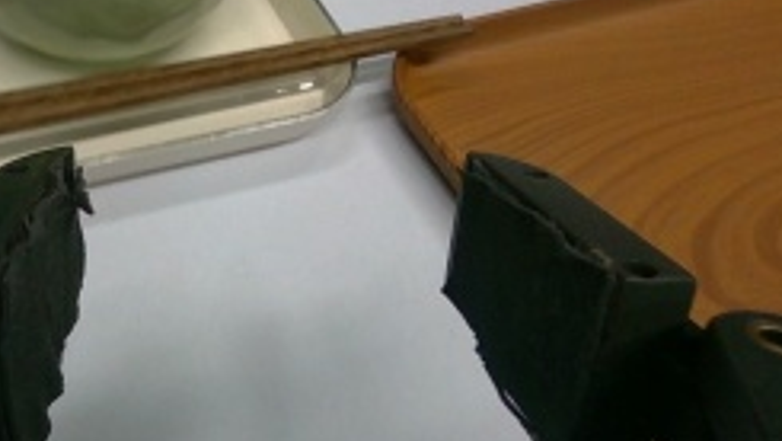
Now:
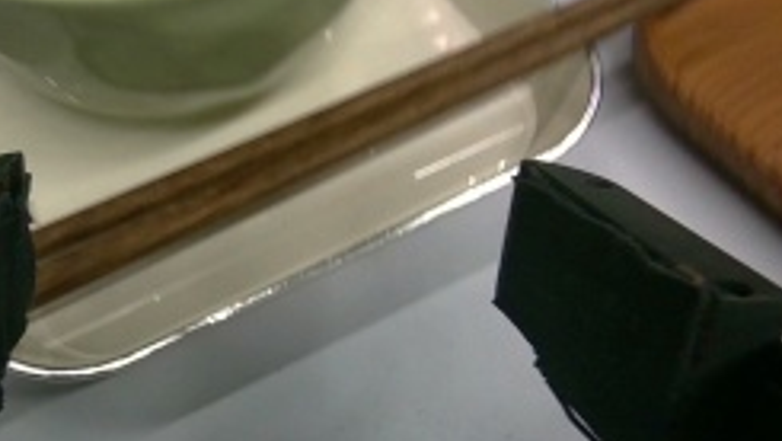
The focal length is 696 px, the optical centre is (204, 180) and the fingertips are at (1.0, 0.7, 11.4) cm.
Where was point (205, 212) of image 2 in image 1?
[83, 104]
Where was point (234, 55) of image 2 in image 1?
[126, 12]
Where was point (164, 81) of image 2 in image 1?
[78, 26]
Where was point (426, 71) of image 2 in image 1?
[243, 55]
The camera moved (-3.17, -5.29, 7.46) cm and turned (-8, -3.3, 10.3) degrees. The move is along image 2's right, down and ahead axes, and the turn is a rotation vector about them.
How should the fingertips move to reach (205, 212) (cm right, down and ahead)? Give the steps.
In image 1: (83, 104)
Lens distortion: small
With the camera's turn undone = (83, 104) rotated by (8, 3.3, -10.3) degrees = (101, 25)
Shift in y = 25 − 212 = -187 px
Pixels from centre = 25 − 180 = -155 px
Depth = (focal length × move down − pixels from centre × move ahead) / shift = (696 × (-5.29) − (-155) × 7.46) / (-187) = (-3681.84 − (-1156.3)) / (-187) = -2525.54 / (-187) = 13.5 cm
Right of the camera = (x − centre x) × depth / focal length = (205 − 204) × 13.5 / 696 = 0.0 cm
Down from the camera = (y − centre y) × depth / focal length = (212 − 180) × 13.5 / 696 = 0.6 cm
Offset = (right, down, depth) − fingertips = (0.0, 0.6, 13.5) − (1.0, 0.7, 11.4) = (-1.0, -0.1, 2.1) cm
Between the fingers? no
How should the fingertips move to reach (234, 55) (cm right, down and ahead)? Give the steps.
In image 1: (126, 12)
Lens distortion: small
With the camera's turn undone = (126, 12) rotated by (8, 3.3, -10.3) degrees = (125, -79)
Shift in y = -79 − 55 = -134 px
Pixels from centre = -79 − 180 = -259 px
Depth = (focal length × move down − pixels from centre × move ahead) / shift = (696 × (-5.29) − (-259) × 7.46) / (-134) = (-3681.84 − (-1932.14)) / (-134) = -1749.7 / (-134) = 13.1 cm
Right of the camera = (x − centre x) × depth / focal length = (234 − 204) × 13.1 / 696 = 0.6 cm
Down from the camera = (y − centre y) × depth / focal length = (55 − 180) × 13.1 / 696 = -2.4 cm
Offset = (right, down, depth) − fingertips = (0.6, -2.4, 13.1) − (1.0, 0.7, 11.4) = (-0.4, -3.1, 1.7) cm
Between the fingers? no
